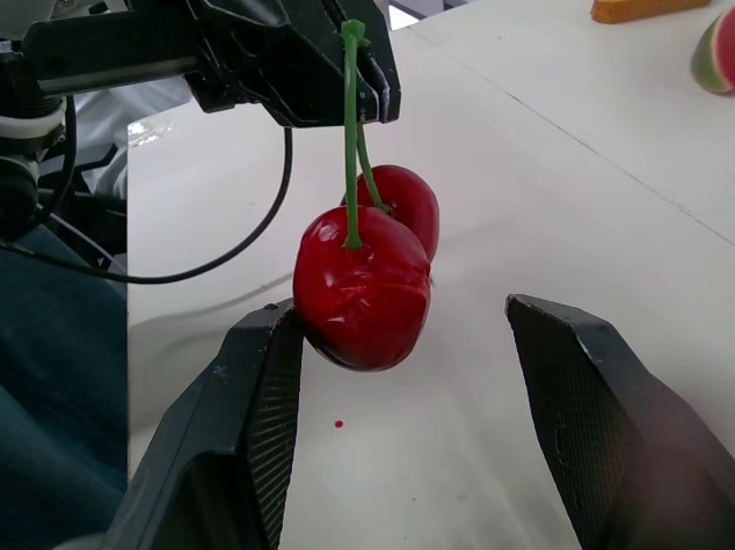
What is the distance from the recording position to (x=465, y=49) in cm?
54.0

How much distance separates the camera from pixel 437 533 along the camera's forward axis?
0.208m

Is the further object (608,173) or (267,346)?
(608,173)

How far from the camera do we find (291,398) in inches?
3.34

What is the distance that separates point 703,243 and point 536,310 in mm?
265

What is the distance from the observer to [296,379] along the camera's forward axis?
89mm

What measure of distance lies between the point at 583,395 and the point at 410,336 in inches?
1.26

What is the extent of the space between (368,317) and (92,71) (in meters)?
0.118

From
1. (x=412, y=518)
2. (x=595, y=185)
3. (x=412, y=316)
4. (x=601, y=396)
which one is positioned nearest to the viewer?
(x=601, y=396)

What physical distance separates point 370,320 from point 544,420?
0.037 meters

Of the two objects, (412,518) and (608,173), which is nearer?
(412,518)

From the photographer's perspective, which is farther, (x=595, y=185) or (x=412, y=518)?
(x=595, y=185)

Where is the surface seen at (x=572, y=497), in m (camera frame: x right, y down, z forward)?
(0.033, 0.036, 0.073)

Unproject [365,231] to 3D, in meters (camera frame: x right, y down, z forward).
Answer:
(-0.001, -0.008, 0.087)

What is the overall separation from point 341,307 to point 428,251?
3.7 centimetres

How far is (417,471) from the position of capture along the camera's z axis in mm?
227

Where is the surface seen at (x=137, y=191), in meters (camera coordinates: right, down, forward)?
(-0.237, -0.086, 0.468)

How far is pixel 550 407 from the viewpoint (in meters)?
0.081

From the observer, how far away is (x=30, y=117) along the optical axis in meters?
0.224

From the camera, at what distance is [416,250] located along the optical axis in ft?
0.294

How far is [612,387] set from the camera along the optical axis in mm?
63

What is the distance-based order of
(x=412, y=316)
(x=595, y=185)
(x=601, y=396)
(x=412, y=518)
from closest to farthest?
1. (x=601, y=396)
2. (x=412, y=316)
3. (x=412, y=518)
4. (x=595, y=185)

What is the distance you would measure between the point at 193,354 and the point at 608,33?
52.7 cm
